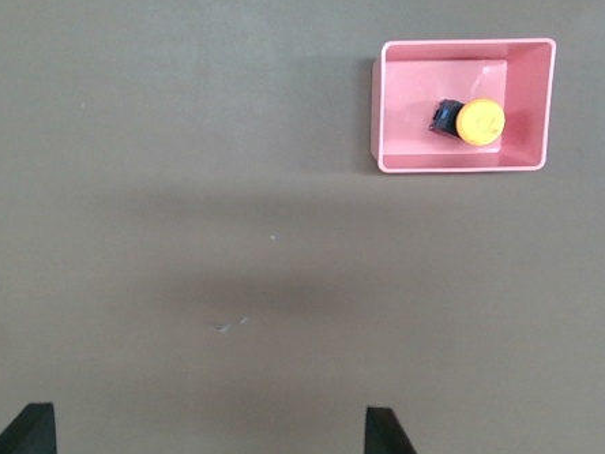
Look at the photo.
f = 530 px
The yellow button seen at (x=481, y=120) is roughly 4.0 cm across.
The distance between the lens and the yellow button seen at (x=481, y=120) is 43.5 cm.
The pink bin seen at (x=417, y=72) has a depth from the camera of 50.7 cm.
